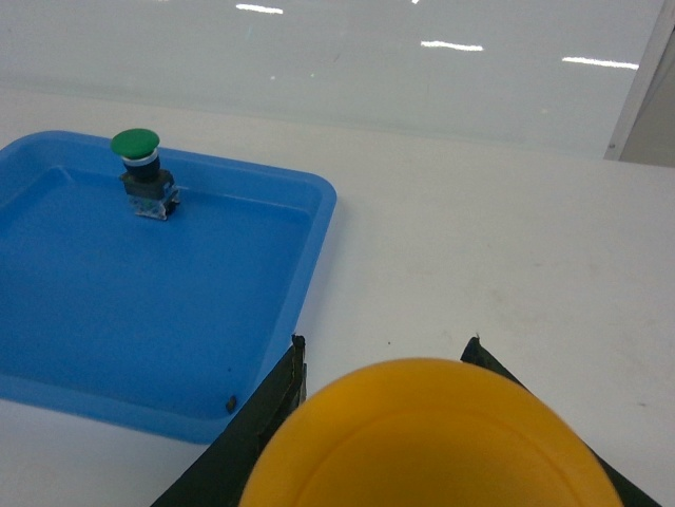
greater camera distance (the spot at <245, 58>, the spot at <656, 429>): The spot at <245, 58>
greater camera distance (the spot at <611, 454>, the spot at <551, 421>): The spot at <611, 454>
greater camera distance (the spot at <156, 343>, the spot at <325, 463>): The spot at <156, 343>
